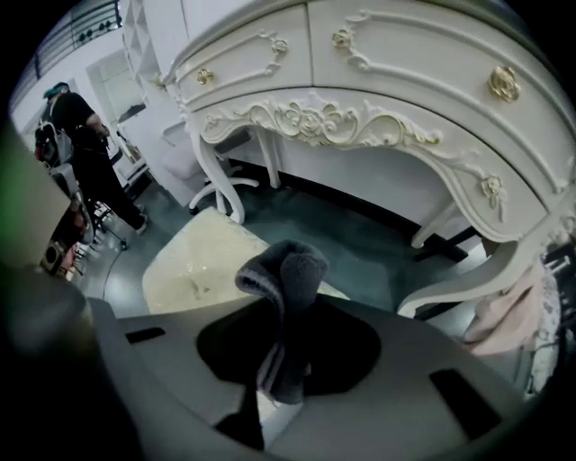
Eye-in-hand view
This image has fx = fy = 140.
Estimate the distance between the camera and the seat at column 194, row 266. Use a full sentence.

The camera is separated from the seat at column 194, row 266 by 198 millimeters.

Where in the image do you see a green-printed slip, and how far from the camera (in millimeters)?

I'd need a view that shows the green-printed slip, and this one doesn't.

